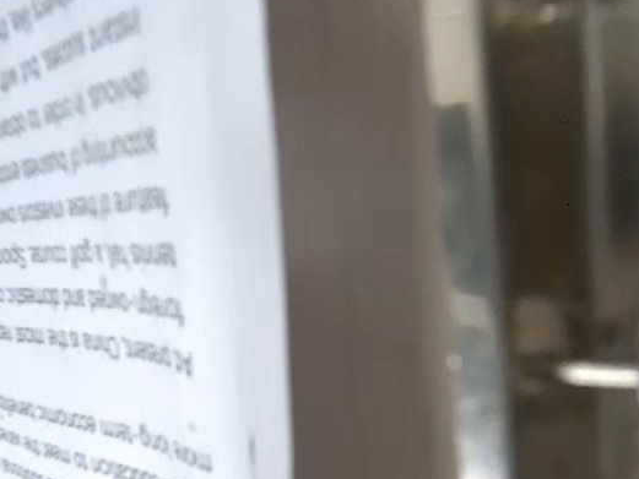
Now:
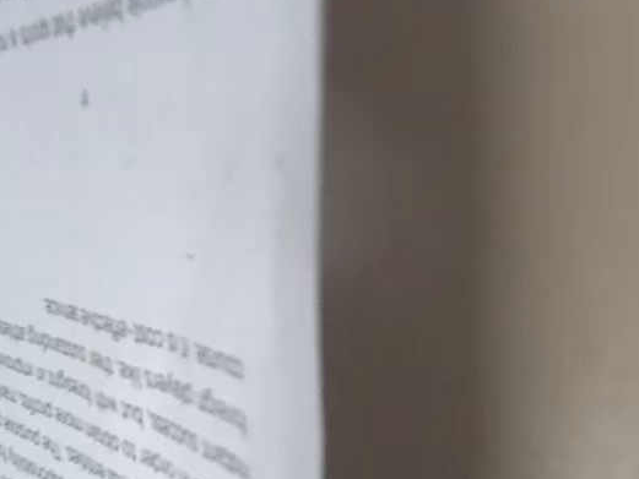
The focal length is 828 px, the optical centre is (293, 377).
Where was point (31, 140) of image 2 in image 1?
out of view
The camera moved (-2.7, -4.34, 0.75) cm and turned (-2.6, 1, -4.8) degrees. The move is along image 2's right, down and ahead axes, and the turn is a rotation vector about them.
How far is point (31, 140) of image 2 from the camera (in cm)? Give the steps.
Same point in image 1: out of view, so can't triangulate
Depth ≈ 11.1 cm
